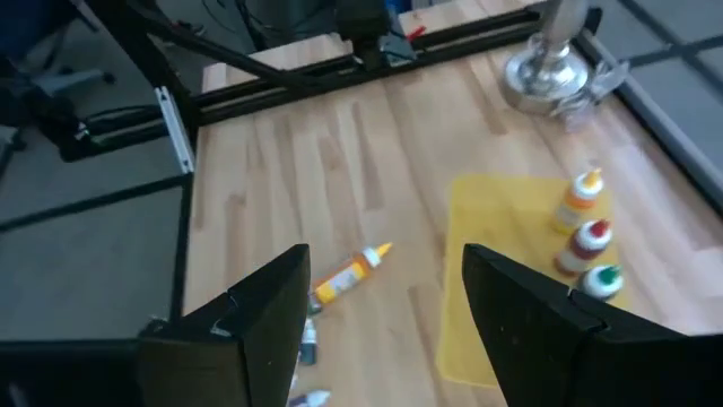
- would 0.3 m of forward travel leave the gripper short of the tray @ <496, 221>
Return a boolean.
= true
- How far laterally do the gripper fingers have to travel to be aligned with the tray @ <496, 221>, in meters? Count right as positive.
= 0.181
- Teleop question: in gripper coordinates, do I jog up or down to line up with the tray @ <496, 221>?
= down
